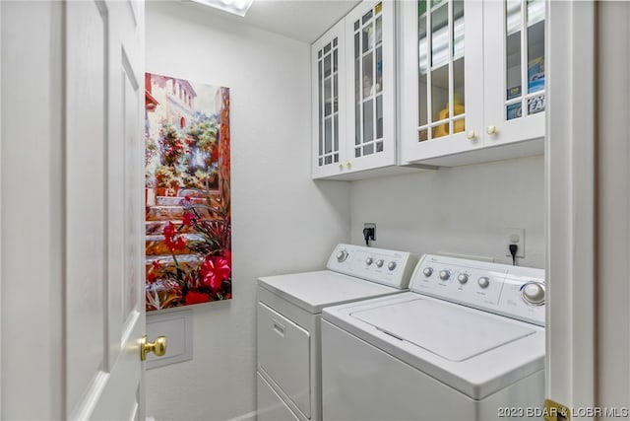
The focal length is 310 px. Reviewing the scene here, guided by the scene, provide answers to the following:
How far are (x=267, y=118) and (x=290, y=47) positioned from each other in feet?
1.71

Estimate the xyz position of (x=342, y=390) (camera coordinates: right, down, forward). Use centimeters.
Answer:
(10, 65, 112)

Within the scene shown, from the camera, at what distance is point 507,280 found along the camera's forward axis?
1203mm

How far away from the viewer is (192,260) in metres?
1.70

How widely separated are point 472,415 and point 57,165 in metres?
0.94

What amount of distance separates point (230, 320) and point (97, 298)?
4.69 ft

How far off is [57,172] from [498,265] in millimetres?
1417

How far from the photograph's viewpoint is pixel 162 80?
1638mm

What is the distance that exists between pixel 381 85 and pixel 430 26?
1.08ft

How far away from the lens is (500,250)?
1411 mm

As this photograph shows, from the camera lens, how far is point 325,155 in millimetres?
2029

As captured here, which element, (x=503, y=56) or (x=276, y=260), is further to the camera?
(x=276, y=260)

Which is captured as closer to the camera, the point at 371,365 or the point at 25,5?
the point at 25,5

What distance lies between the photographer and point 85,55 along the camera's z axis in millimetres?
477

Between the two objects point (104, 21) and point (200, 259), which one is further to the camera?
point (200, 259)

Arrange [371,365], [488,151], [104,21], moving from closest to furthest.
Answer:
[104,21], [371,365], [488,151]

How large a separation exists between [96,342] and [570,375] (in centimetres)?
79

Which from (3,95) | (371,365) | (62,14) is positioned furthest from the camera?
(371,365)

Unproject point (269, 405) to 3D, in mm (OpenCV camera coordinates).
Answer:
(-251, 1070, 1702)

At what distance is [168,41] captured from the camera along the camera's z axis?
1693 millimetres

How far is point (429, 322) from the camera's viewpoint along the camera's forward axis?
1110 mm

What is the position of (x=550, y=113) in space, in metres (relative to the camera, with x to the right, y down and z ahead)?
(0.41, -0.17, 0.54)

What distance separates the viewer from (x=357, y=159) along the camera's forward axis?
1.73 m
